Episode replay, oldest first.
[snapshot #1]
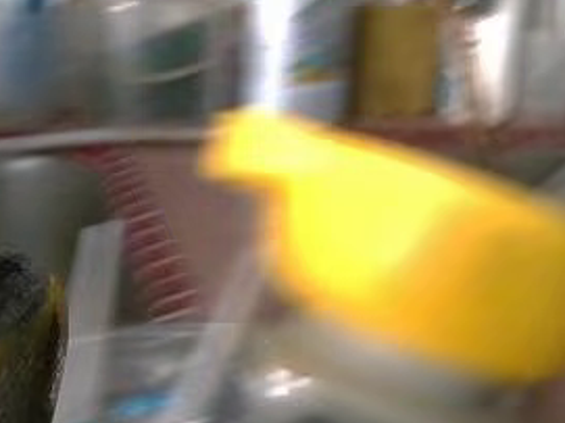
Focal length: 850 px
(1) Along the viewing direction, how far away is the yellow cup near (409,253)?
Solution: 208 millimeters
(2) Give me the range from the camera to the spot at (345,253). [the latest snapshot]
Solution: 215 millimeters
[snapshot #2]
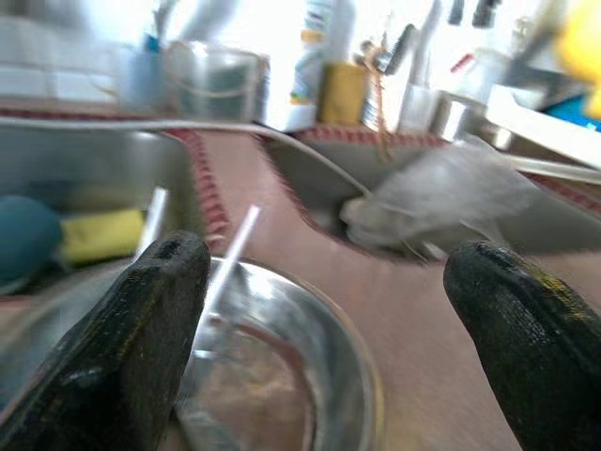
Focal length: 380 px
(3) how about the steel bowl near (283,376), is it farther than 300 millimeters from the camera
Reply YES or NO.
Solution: NO
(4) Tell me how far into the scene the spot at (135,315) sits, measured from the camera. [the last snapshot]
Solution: 64 millimeters
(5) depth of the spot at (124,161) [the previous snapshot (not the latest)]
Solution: 515 millimeters
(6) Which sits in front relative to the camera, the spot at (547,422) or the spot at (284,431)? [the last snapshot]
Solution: the spot at (547,422)
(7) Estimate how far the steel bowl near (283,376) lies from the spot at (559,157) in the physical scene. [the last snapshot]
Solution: 559 millimeters
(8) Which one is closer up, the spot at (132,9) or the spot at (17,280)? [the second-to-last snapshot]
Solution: the spot at (17,280)
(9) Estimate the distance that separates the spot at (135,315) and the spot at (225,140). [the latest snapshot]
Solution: 400 millimeters
